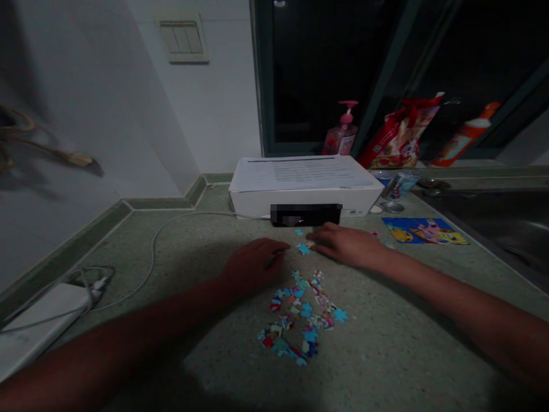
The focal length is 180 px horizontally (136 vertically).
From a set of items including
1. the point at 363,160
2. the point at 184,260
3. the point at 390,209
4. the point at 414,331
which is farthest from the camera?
the point at 363,160

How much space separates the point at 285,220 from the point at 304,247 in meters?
0.097

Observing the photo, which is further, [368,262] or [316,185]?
[316,185]

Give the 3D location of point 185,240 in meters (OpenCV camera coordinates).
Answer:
(-0.211, 0.110, 0.417)

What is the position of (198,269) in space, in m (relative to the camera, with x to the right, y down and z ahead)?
(-0.153, 0.167, 0.353)

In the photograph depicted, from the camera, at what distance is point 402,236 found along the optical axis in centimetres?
41.7

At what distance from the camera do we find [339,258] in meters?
0.325

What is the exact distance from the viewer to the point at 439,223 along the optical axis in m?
0.455

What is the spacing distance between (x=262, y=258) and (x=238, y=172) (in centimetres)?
29.3

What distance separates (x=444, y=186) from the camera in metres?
0.559

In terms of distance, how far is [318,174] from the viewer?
443mm

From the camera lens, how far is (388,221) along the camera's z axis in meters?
0.459

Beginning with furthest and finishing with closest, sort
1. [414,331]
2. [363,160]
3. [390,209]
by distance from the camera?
[363,160]
[390,209]
[414,331]

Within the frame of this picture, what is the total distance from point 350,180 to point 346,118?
0.926ft

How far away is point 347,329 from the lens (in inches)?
10.42

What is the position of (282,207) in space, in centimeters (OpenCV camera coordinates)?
(1.9, 0.5, 43.8)

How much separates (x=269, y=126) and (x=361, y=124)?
317 millimetres

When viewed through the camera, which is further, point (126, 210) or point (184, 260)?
point (126, 210)

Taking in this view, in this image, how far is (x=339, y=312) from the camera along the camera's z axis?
283 mm

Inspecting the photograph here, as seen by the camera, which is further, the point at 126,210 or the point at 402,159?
the point at 402,159

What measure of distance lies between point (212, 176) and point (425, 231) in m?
0.652

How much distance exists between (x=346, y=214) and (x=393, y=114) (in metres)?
0.414

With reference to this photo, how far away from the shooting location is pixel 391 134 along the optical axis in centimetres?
53.2
